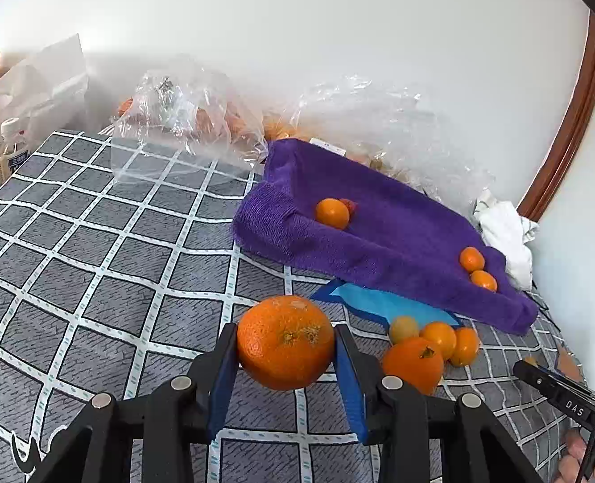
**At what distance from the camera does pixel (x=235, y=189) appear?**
10.3 inches.

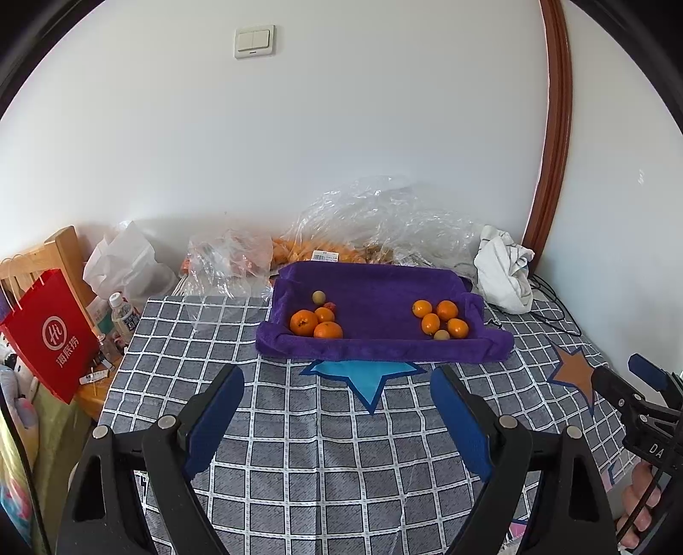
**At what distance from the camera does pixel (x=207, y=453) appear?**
2.7 inches.

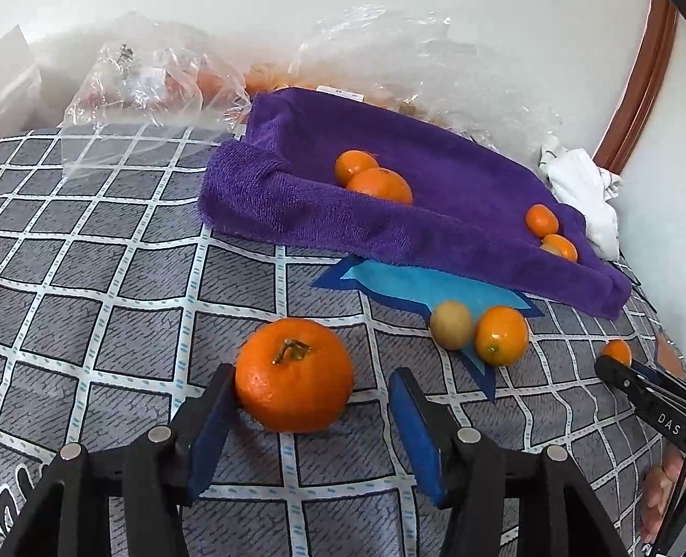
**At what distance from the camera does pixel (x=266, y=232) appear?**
6.6 inches.

